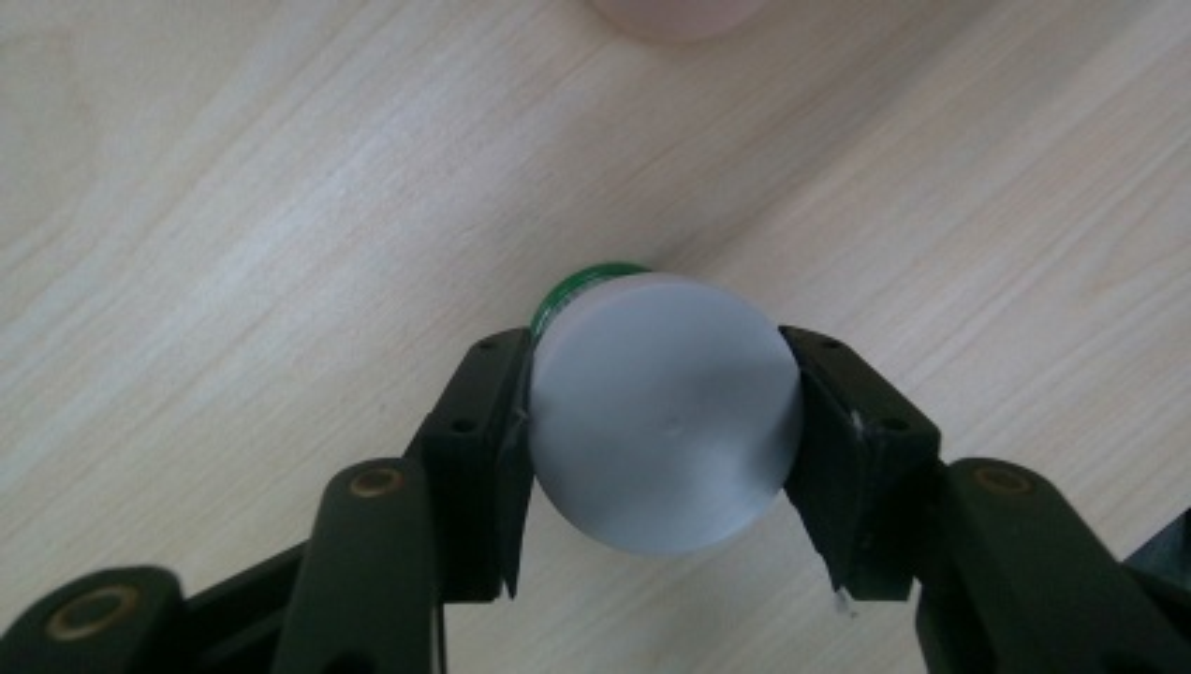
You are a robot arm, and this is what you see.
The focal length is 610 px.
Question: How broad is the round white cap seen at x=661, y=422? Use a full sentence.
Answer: For the round white cap seen at x=661, y=422, the width is 1.6 inches.

